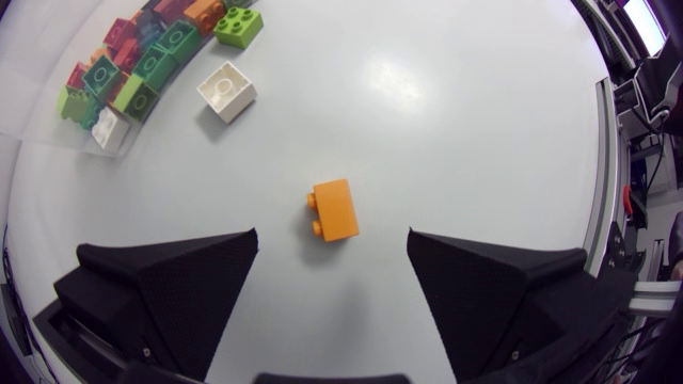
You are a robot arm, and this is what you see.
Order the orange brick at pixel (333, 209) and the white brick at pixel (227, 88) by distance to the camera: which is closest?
orange brick

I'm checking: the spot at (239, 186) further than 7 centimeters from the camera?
yes

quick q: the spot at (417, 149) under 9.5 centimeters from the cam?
no

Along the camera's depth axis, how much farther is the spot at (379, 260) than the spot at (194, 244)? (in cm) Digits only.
8.8

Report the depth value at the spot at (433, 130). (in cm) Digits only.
17.0

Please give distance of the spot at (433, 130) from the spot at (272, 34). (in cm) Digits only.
15.8

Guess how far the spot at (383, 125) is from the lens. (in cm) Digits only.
17.0

